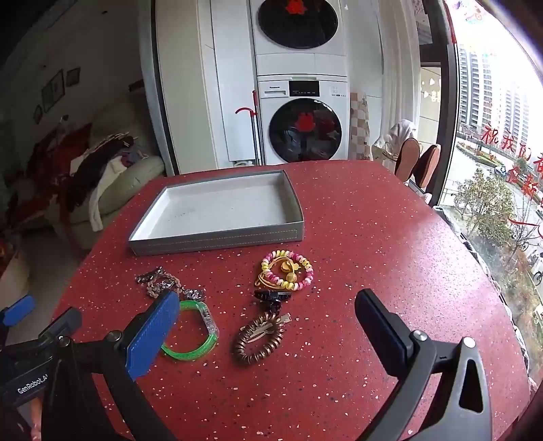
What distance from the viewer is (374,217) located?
349 mm

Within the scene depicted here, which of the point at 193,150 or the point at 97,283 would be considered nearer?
the point at 97,283

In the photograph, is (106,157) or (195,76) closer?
(195,76)

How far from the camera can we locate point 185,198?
46.3cm

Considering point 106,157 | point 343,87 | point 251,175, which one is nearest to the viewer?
point 251,175

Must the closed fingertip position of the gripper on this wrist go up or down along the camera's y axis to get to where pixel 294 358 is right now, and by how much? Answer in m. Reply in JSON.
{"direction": "down", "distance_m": 0.089}

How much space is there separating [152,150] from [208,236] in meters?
1.314

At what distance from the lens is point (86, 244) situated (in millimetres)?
1008

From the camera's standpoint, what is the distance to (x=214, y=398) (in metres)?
0.146

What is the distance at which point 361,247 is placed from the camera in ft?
0.958

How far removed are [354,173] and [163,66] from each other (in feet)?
3.725

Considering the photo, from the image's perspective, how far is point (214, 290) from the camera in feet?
0.837

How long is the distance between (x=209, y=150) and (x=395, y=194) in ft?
3.304

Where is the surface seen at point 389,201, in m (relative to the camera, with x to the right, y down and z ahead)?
(0.265, -0.064, 0.388)

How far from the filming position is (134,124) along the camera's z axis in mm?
1222

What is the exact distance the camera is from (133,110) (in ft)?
3.927

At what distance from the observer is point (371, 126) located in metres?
1.309

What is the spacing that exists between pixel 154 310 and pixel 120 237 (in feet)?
1.271

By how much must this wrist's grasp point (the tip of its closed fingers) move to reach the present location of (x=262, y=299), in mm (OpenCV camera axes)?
(-5, 40, 101)

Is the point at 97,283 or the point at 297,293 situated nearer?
the point at 297,293

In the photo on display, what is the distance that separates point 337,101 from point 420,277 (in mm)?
1292

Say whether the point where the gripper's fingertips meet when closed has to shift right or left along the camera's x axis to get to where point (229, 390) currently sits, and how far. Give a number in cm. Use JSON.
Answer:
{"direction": "left", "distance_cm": 3.6}

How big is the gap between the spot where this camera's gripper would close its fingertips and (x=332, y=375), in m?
0.122

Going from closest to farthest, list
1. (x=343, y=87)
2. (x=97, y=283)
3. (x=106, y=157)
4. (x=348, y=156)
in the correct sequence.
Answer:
(x=97, y=283)
(x=106, y=157)
(x=343, y=87)
(x=348, y=156)

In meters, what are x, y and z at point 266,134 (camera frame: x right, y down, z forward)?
(0.006, -0.647, 1.290)

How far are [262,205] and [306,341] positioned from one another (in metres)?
0.273

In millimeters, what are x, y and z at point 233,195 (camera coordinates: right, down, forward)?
(-69, -78, 446)
